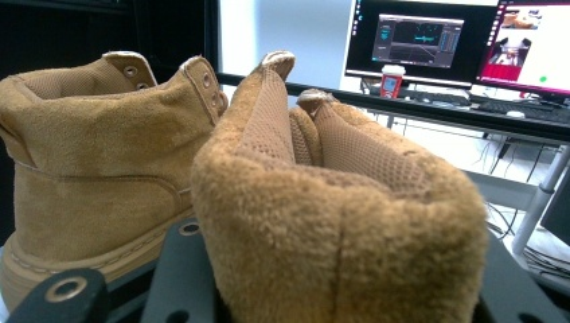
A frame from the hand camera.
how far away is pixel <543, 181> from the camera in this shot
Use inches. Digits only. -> 52.1
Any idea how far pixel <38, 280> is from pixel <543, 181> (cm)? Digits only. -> 175.8
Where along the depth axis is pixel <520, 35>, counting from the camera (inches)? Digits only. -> 47.9
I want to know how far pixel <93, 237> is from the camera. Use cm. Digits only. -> 15.9
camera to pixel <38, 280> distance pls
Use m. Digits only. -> 0.153
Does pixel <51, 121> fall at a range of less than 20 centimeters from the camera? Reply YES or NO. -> YES
